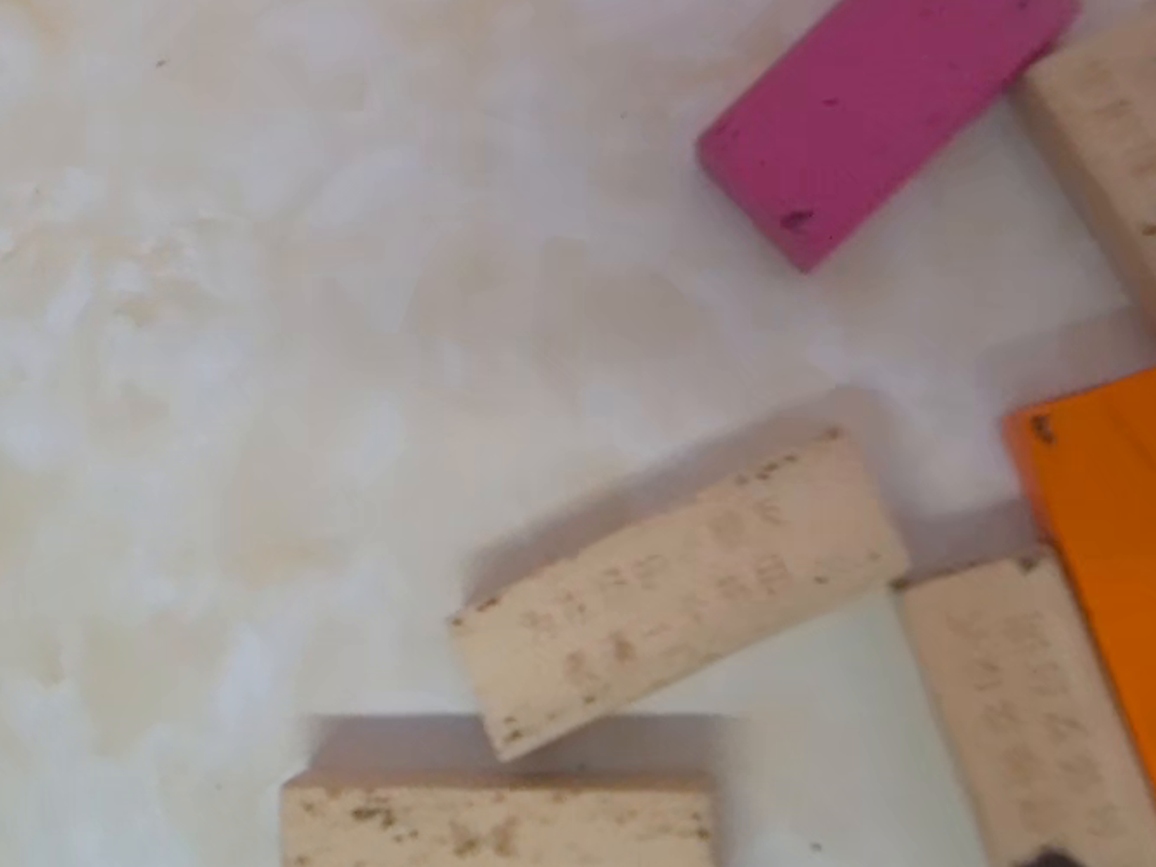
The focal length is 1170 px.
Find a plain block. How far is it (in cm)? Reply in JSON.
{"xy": [494, 866], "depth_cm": 19.7}
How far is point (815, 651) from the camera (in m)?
0.20
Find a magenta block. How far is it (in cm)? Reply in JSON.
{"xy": [957, 14], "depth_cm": 20.0}
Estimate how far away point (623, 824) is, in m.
0.19
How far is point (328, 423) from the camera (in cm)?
23.4
